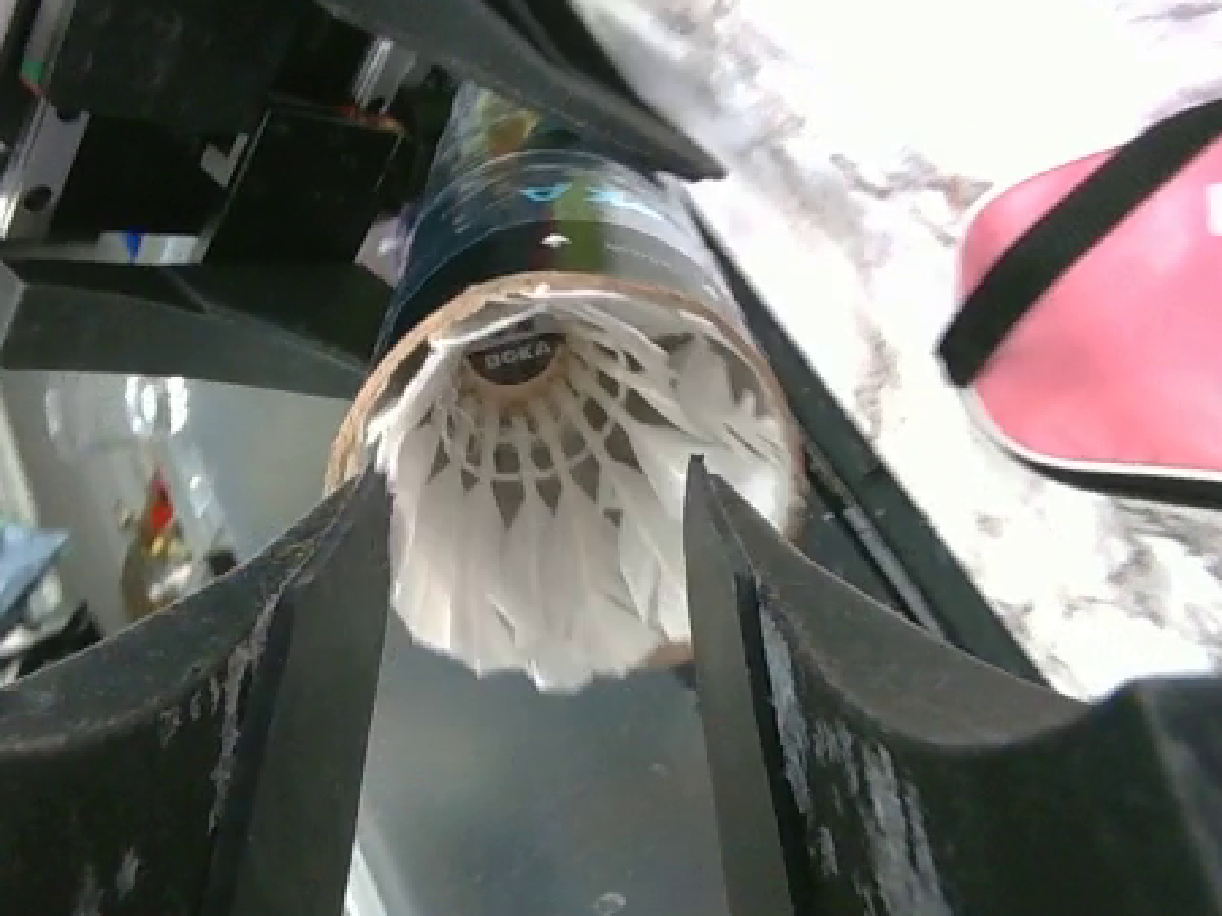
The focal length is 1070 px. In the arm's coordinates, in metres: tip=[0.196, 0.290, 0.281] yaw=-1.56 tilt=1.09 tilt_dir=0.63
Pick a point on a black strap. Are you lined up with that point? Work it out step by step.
Black strap: at (1163, 147)
Spot straight below the gripper: (681, 464)
Gap right in the picture ~ -0.003 m
Gap up in the picture ~ 0.067 m
Picture right, in the arm's axes = (cos(yaw), sin(yaw)) = (cos(-1.56), sin(-1.56)) = (0.011, -1.000)
Picture up, in the arm's axes = (-sin(yaw), cos(yaw)) = (1.000, 0.011)
Move = gap right * picture right + gap up * picture up = -0.003 * (0.011, -1.000) + 0.067 * (1.000, 0.011) = (0.067, 0.004) m
Goal = tip + move = (0.196, 0.290) + (0.067, 0.004) = (0.263, 0.294) m
Length of the move = sqrt(0.067**2 + 0.004**2) = 0.067 m
Lined up (within 0.02 m)? 0.067 >= 0.02, so no
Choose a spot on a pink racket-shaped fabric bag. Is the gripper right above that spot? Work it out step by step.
Pink racket-shaped fabric bag: at (1196, 323)
Spot straight below the gripper: (681, 464)
Gap right in the picture ~ 0.008 m
Gap up in the picture ~ 0.016 m
Picture right, in the arm's axes = (cos(yaw), sin(yaw)) = (cos(-1.56), sin(-1.56)) = (0.011, -1.000)
Picture up, in the arm's axes = (-sin(yaw), cos(yaw)) = (1.000, 0.011)
Move = gap right * picture right + gap up * picture up = 0.008 * (0.011, -1.000) + 0.016 * (1.000, 0.011) = (0.016, -0.008) m
Goal = tip + move = (0.196, 0.290) + (0.016, -0.008) = (0.212, 0.282) m
Length of the move = sqrt(0.016**2 + (-0.008)**2) = 0.018 m
Lined up (within 0.02 m)? 0.018 < 0.02, so yes
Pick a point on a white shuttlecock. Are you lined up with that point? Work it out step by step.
White shuttlecock: at (545, 432)
Spot straight below the gripper: (681, 464)
Gap right in the picture ~ -0.026 m
Gap up in the picture ~ 0.003 m
Picture right, in the arm's axes = (cos(yaw), sin(yaw)) = (cos(-1.56), sin(-1.56)) = (0.011, -1.000)
Picture up, in the arm's axes = (-sin(yaw), cos(yaw)) = (1.000, 0.011)
Move = gap right * picture right + gap up * picture up = -0.026 * (0.011, -1.000) + 0.003 * (1.000, 0.011) = (0.003, 0.026) m
Goal = tip + move = (0.196, 0.290) + (0.003, 0.026) = (0.199, 0.316) m
Length of the move = sqrt(0.003**2 + 0.026**2) = 0.026 m
Lined up (within 0.02 m)? 0.026 >= 0.02, so no
